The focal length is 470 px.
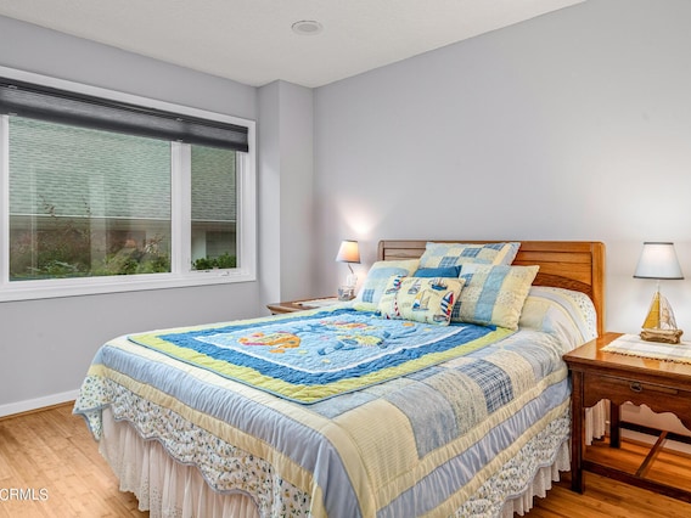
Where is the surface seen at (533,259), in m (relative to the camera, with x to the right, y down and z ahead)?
(1.20, 0.00, 3.06)

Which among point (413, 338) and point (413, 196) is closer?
point (413, 338)

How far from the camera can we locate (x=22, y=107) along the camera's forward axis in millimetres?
3080

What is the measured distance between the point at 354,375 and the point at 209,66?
10.7 feet

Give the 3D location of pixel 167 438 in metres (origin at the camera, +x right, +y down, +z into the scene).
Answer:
(-0.70, 0.70, 1.81)

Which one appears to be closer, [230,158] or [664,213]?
[664,213]

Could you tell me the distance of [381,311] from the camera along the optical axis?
9.49 ft

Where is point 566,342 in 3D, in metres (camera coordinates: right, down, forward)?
(1.12, 0.42, 2.44)

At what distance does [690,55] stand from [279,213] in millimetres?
3080

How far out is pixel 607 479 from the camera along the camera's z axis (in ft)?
7.87

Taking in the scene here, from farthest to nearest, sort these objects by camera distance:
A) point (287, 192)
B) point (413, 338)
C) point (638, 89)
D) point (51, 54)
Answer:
point (287, 192), point (51, 54), point (638, 89), point (413, 338)

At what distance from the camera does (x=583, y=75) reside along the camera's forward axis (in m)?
2.92

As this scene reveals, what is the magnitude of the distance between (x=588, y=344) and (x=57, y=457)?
291cm

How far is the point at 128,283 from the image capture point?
12.2 feet

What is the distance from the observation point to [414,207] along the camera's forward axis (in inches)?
150

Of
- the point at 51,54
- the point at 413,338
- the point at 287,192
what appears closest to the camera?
the point at 413,338

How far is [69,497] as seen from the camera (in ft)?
7.04

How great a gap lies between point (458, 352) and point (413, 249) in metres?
1.70

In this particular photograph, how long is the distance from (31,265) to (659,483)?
3.87 m

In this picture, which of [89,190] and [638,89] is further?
[89,190]

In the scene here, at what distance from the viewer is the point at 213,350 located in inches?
80.7

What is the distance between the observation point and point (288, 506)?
4.25 feet

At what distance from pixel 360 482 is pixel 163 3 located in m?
2.93
